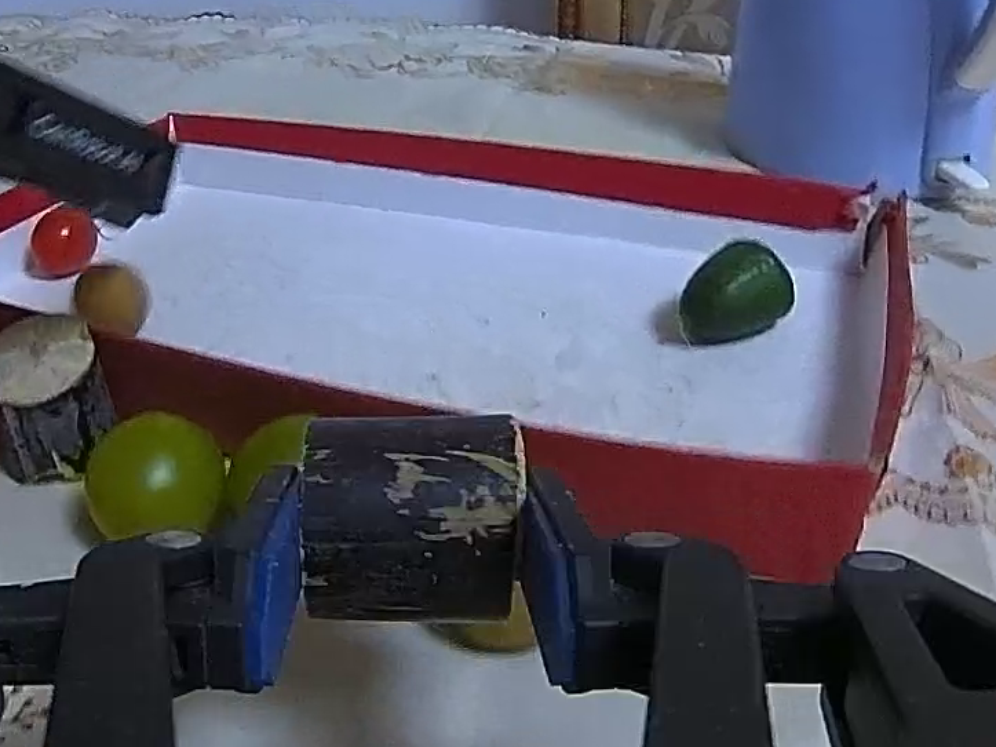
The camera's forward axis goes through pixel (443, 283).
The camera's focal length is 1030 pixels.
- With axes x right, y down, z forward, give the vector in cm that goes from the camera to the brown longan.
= (-9.5, 1.5, 31.8)
